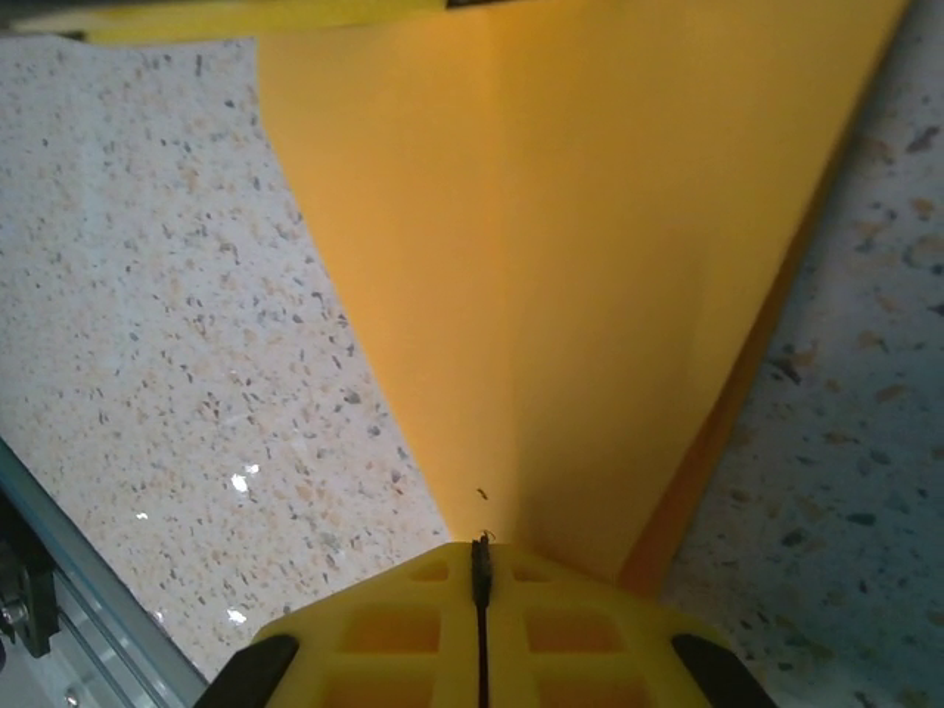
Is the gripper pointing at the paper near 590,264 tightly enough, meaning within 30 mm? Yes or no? No
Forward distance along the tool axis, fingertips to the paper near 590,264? 0.6 cm
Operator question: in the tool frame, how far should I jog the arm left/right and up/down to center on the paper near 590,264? 1.4 cm to the right; 5.0 cm up
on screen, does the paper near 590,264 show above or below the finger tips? Above
